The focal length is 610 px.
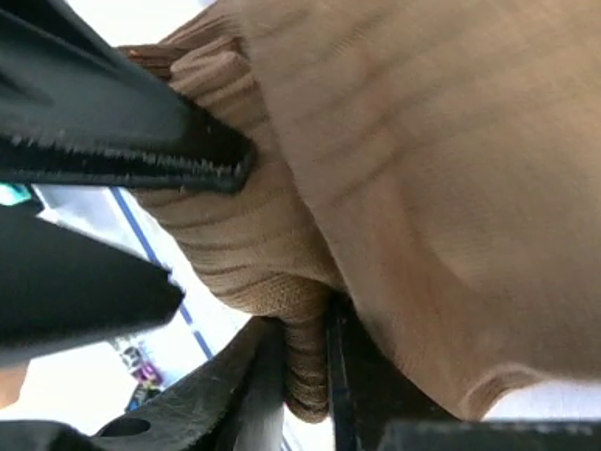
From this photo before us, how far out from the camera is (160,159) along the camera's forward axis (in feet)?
0.316

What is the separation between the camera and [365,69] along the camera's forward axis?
0.094m

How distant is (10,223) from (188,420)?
68 millimetres

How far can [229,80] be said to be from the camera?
11.0 cm

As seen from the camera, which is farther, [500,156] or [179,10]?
[179,10]

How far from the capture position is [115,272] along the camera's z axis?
12.6 cm

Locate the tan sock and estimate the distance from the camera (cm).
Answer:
[519,112], 7.9 cm

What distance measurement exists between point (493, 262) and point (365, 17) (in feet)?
0.140

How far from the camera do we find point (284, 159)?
0.110 m

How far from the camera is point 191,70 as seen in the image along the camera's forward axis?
11.5 centimetres

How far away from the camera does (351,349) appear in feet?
0.352

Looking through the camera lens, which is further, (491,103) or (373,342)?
(373,342)

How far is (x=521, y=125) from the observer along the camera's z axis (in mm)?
80

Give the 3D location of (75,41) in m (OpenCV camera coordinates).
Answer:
(-0.038, -0.031, 0.105)

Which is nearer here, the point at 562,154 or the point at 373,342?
the point at 562,154

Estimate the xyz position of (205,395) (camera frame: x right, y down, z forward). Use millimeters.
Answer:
(-13, 24, 87)

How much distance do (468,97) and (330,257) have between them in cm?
4.3

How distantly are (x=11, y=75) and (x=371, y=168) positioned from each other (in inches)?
2.18
